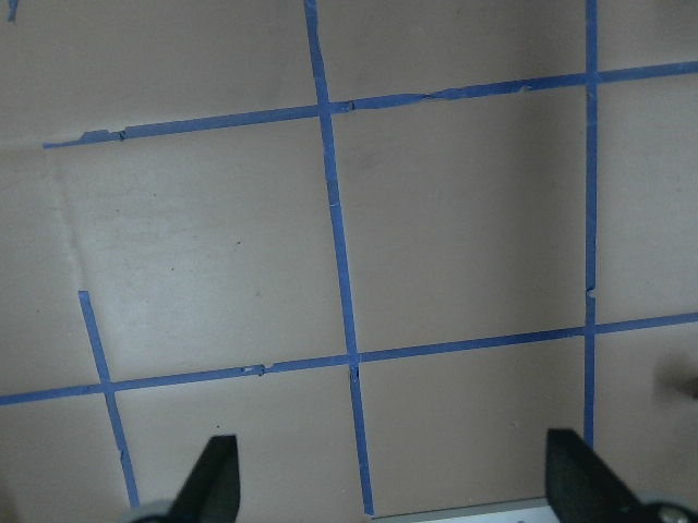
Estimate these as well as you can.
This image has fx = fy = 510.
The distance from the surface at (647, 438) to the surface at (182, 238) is 0.526m.
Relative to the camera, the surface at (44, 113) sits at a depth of 0.442m.
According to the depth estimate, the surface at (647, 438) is 0.544m from the camera.
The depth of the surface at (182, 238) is 0.473m.
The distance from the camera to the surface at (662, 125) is 0.460m.
